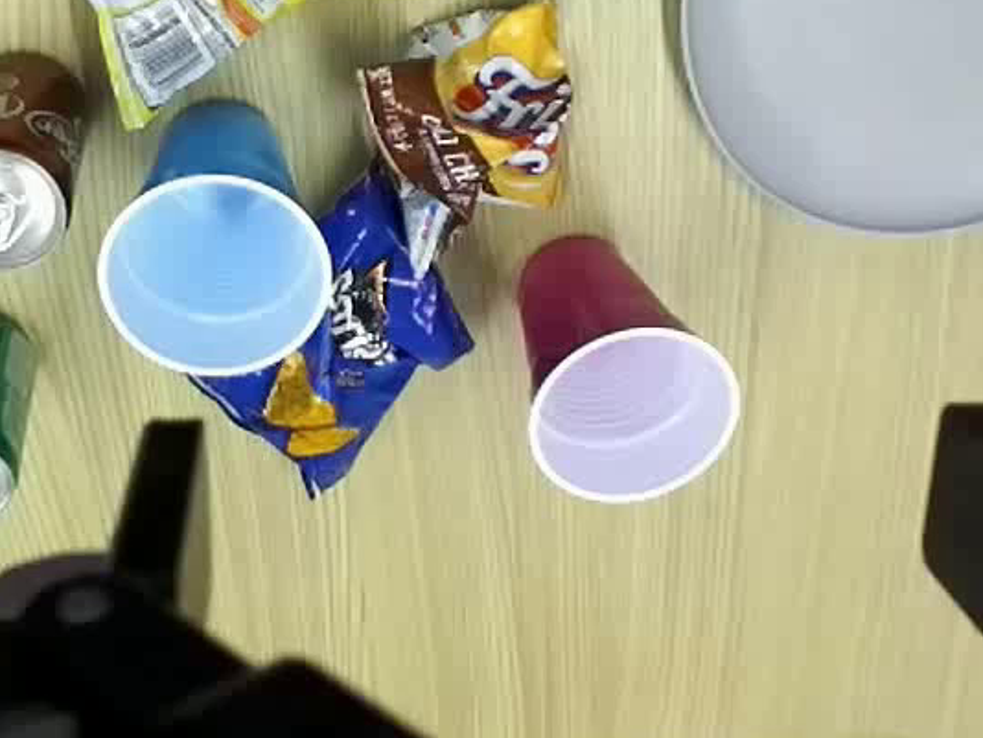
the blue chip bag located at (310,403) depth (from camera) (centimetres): 65
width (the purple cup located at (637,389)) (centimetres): 11
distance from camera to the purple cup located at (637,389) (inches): 26
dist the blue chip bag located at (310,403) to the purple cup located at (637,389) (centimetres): 16
